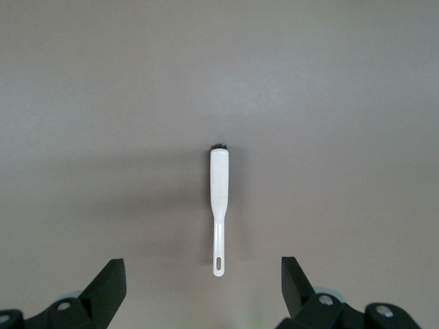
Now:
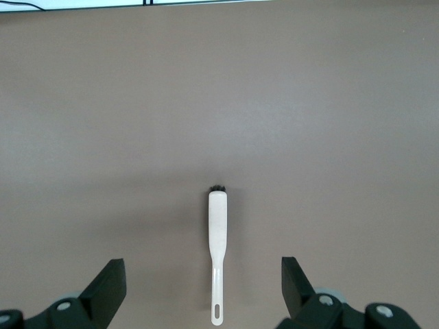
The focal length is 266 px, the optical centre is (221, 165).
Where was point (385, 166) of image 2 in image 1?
[387, 126]
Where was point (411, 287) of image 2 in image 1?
[403, 243]
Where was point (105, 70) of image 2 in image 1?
[103, 23]
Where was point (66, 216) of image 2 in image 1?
[70, 174]
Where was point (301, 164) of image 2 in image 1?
[303, 123]
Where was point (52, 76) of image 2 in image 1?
[47, 29]
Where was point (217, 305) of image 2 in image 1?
[218, 258]
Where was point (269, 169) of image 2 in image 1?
[271, 128]
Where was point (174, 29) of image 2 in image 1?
out of view
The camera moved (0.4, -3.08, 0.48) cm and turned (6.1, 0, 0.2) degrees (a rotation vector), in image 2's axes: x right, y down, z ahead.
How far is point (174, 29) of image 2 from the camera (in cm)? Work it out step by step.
In image 1: out of view, so can't triangulate
Depth: about 57.8 cm
